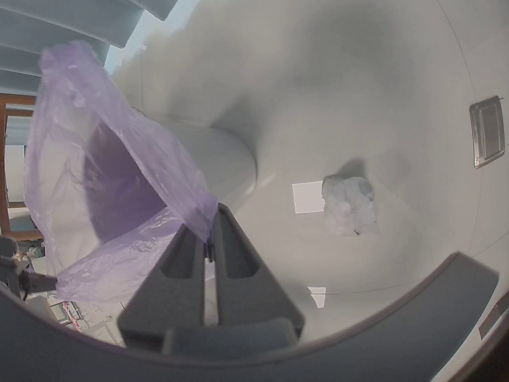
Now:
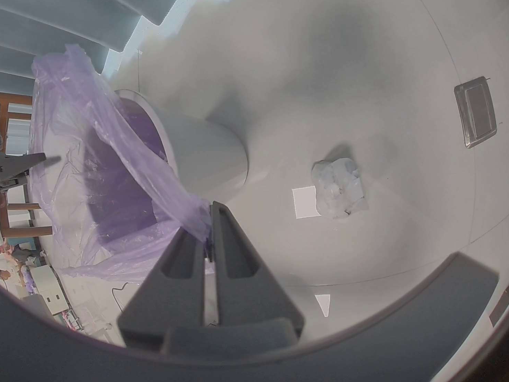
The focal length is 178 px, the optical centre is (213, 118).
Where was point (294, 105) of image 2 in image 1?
[308, 115]
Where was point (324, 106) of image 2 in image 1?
[340, 117]
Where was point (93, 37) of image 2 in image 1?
[94, 33]
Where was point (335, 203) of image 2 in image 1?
[344, 221]
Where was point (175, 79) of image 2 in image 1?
[180, 79]
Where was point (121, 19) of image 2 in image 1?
[124, 13]
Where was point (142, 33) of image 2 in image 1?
[146, 28]
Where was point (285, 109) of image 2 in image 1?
[298, 119]
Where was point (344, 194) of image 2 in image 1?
[355, 214]
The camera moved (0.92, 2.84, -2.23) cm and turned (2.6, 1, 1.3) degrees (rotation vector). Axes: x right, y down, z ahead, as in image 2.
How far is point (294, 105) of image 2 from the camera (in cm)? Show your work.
In image 1: (308, 115)
Lens distortion: too large to triangulate
Estimated depth ~ 31.9 cm
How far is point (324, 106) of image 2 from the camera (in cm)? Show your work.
In image 1: (340, 117)
Lens distortion: too large to triangulate
Estimated depth ~ 29.1 cm
